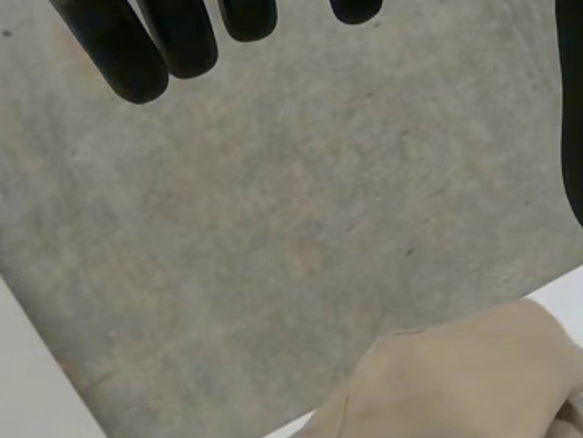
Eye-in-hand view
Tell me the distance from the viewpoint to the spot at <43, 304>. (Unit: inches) 26 in
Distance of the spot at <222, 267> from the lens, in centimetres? 65 cm
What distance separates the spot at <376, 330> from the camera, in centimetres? 67 cm
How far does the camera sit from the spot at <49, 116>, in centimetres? 62 cm
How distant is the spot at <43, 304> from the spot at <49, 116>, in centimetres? 19 cm
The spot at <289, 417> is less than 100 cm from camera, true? Yes
